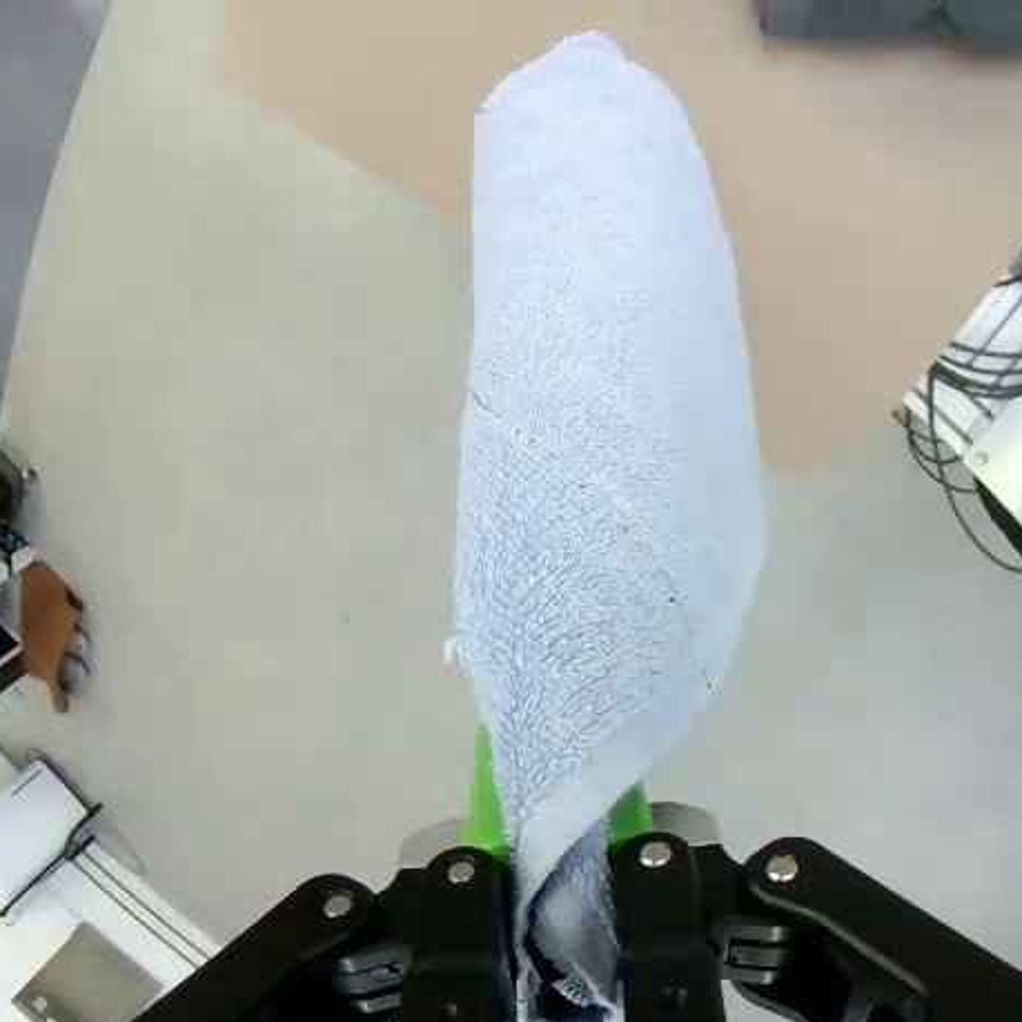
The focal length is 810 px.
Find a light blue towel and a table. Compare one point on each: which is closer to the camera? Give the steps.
Light blue towel: at (597, 493), depth ~ 13.7 cm
Table: at (920, 201), depth ~ 42.2 cm
Compare the depths: 13.7 < 42.2
Closer: light blue towel
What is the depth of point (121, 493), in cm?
210.3
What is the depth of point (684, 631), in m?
0.13
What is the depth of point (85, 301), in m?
1.86
